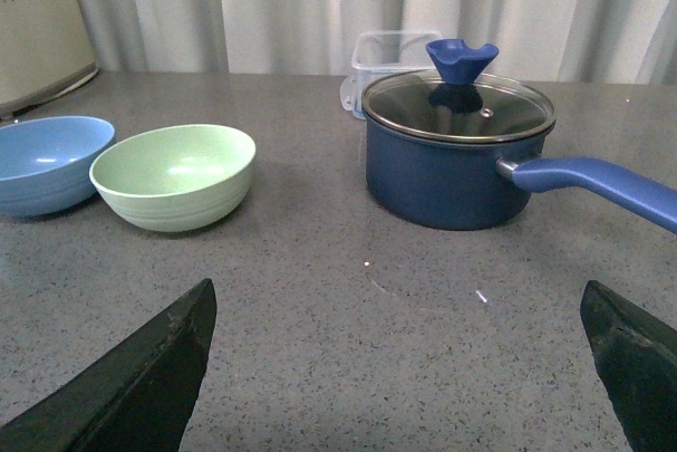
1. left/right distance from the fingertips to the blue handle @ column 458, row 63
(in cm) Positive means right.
7.7
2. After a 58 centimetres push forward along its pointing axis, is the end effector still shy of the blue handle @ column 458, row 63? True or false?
False
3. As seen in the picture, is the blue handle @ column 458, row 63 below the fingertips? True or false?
False
